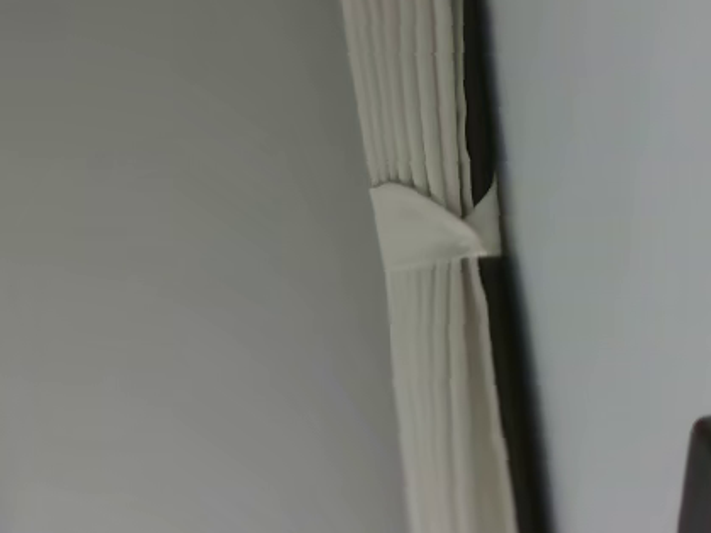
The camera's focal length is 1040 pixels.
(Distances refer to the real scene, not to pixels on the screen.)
Could you work out the distance between point column 477, row 511 and point column 554, row 286? -> 1.0 ft
Tell me how far into the scene point column 287, row 12 sits, measured from the camera. -> 4.5 ft
depth check: point column 212, row 182 vs point column 554, row 286, which is farther -> point column 212, row 182
